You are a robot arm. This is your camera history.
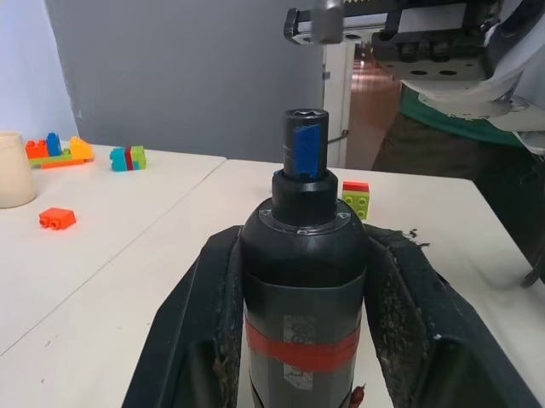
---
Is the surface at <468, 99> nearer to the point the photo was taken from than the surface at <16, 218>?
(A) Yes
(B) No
A
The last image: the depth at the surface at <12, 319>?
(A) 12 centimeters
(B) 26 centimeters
B
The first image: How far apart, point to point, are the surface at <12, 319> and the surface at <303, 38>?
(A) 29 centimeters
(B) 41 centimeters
A
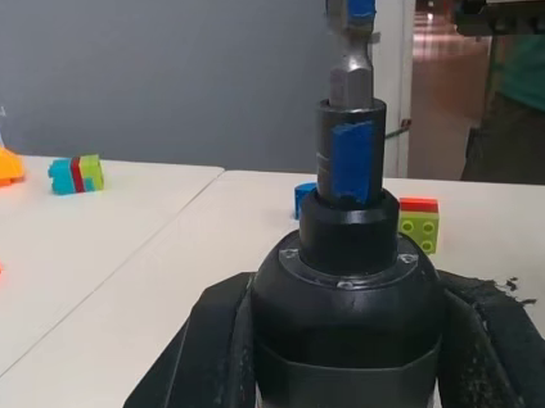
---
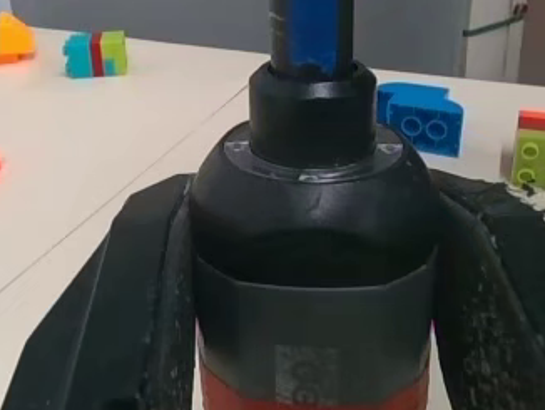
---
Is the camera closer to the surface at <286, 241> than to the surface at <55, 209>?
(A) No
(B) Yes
B
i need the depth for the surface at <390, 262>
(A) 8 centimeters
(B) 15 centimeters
A
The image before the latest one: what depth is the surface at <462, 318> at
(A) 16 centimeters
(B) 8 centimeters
B
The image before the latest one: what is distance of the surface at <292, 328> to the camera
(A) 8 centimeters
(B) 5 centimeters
A
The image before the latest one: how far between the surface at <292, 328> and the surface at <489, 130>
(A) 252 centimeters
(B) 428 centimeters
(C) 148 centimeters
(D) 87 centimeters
D
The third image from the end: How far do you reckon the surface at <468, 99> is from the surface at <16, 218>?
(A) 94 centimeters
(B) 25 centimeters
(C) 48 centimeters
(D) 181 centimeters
C
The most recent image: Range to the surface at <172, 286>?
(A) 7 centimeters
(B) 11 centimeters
A
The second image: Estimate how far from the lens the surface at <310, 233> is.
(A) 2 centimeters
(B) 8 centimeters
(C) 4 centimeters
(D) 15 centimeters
B
